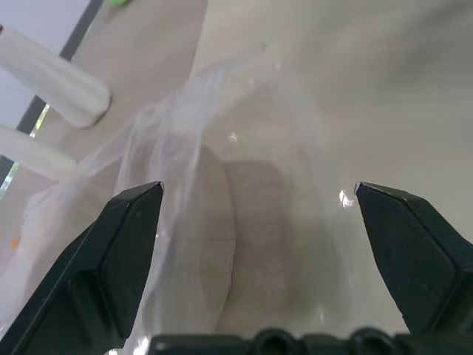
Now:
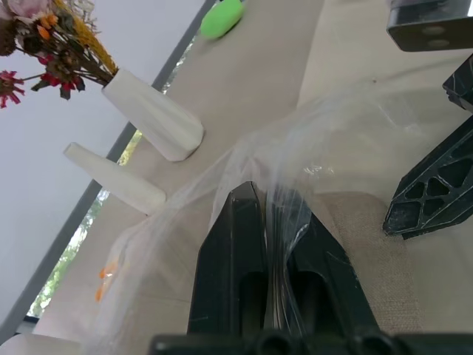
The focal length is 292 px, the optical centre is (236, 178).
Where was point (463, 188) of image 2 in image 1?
moved
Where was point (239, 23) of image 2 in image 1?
out of view
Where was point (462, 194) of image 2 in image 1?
moved
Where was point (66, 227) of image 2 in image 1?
out of view
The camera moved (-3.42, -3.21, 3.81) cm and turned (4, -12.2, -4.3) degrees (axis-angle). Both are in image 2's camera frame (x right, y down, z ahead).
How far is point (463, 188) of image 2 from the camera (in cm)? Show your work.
Match in image 1: it moved, so can't triangulate
Estimated depth ≈ 11.2 cm
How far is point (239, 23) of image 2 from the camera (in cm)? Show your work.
Match in image 1: out of view, so can't triangulate
Estimated depth ≈ 60.2 cm
